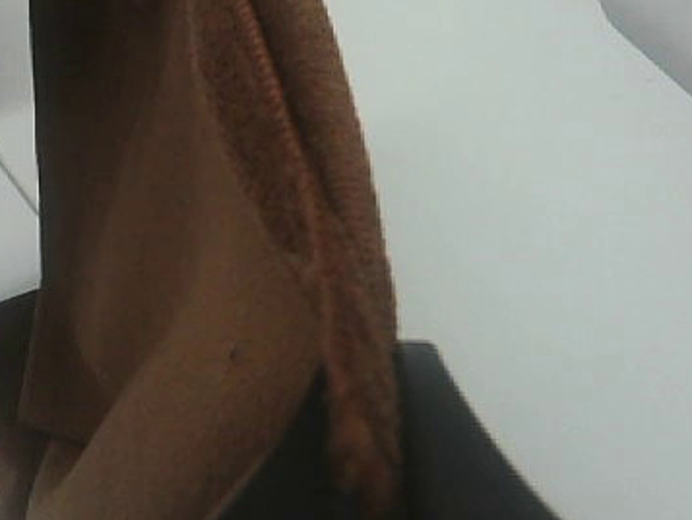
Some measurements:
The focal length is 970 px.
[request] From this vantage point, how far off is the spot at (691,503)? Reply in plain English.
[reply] Depth: 21.9 in.
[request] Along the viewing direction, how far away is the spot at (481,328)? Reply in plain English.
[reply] I'd say 23.1 in.
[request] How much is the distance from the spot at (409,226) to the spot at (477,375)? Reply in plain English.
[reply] I'd say 4.2 in.
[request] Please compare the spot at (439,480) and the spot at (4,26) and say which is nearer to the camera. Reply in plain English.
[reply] The spot at (439,480), by the look of it.
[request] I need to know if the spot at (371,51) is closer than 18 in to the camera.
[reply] No
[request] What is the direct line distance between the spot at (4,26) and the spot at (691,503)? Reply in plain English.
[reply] roughly 20.2 in
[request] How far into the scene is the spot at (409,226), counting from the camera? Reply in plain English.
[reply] Depth: 24.3 in.
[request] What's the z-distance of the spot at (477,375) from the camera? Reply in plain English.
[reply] The depth is 22.4 in.
